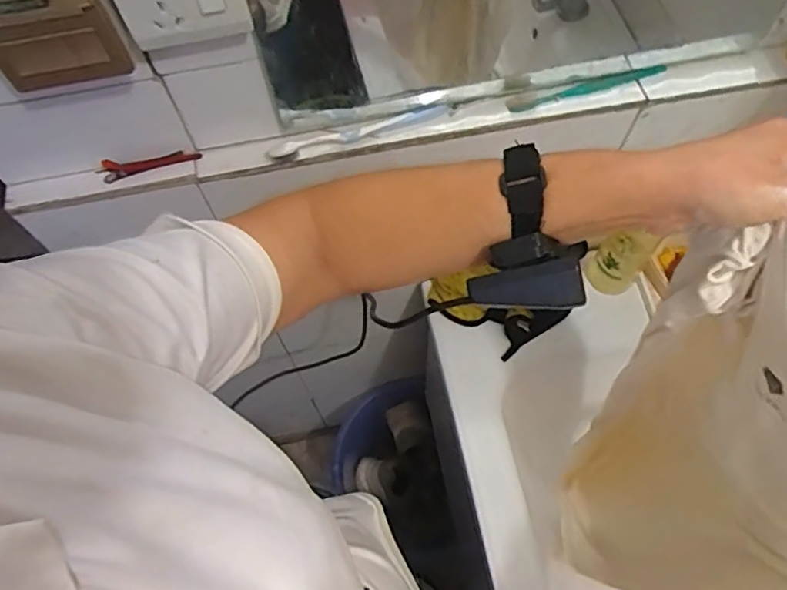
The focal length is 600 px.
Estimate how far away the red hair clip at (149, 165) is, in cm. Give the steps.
Edges: (96, 171), (200, 159)
True size across the view ≈ 10.2 cm
Apparent size = √((200 - 96)² + (171 - 159)²) = 105 px
Depth = focal length · true size / apparent size = 600 · 10.2 / 105 = 58.3 cm
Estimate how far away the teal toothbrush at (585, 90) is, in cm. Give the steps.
Edges: (507, 107), (667, 67)
True size across the view ≈ 17.0 cm
Apparent size = √((667 - 507)² + (107 - 67)²) = 165 px
Depth = focal length · true size / apparent size = 600 · 17.0 / 165 = 61.8 cm
